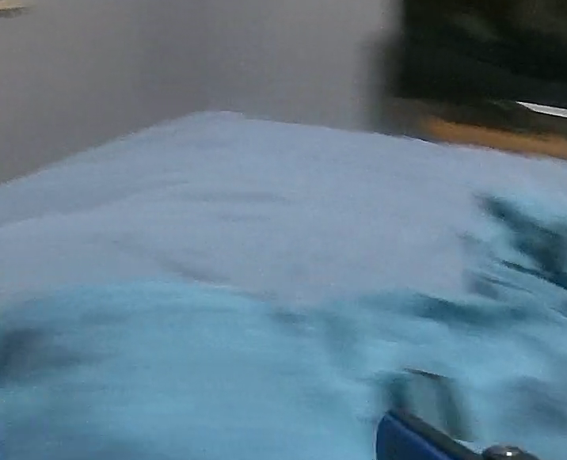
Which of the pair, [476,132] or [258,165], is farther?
[476,132]

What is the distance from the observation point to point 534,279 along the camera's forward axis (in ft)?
1.815

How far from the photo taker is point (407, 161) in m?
1.011

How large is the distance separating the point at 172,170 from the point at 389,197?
34.5cm

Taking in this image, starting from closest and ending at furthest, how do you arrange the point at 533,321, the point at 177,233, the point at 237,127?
the point at 533,321 → the point at 177,233 → the point at 237,127

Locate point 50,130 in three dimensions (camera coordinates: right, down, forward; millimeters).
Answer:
(-843, -371, 2004)

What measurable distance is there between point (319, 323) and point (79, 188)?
49.0cm

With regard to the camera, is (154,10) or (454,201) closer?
(454,201)

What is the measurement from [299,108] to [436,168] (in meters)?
1.314

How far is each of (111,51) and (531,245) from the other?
201.3 cm

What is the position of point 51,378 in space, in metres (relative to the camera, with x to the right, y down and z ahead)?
(-0.142, 0.093, 0.335)

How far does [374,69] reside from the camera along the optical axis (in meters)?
2.064

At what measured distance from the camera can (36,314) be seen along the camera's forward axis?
395 millimetres

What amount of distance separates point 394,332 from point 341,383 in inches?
2.82

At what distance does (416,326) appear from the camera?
0.477m

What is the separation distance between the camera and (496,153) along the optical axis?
43.07 inches

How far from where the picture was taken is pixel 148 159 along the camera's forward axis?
992 mm

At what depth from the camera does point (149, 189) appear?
32.72 inches

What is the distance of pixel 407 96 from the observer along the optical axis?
1.883 meters

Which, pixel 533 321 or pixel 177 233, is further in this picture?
pixel 177 233

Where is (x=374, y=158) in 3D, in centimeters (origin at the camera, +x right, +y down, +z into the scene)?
(15.9, -12.2, 101.1)

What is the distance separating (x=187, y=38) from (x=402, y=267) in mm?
1975

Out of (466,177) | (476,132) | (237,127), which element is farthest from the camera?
(476,132)
